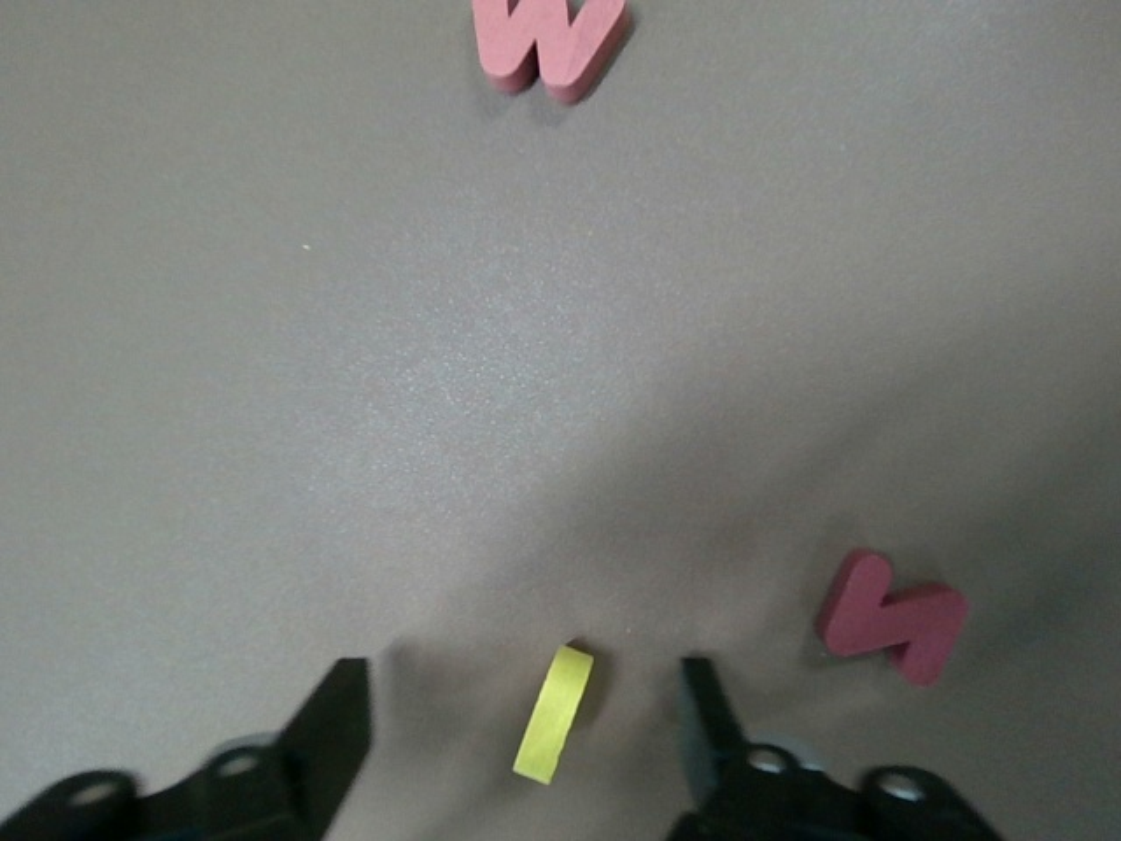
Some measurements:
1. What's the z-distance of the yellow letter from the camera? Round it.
Roughly 6 in from the viewpoint.
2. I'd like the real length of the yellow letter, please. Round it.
Approximately 1 in.
